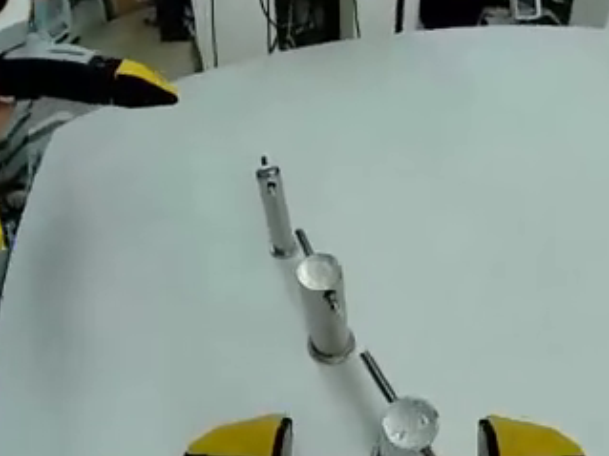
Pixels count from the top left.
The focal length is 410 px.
Of the pair point (189, 352) and point (541, 455), the one farther out is point (189, 352).
Of point (111, 432) and point (447, 197), the lower depth value goes to point (111, 432).
Between point (188, 33) and point (262, 311), the nearer to the camera turns out to be point (262, 311).
Point (527, 273) is at a depth of 8.9 in.
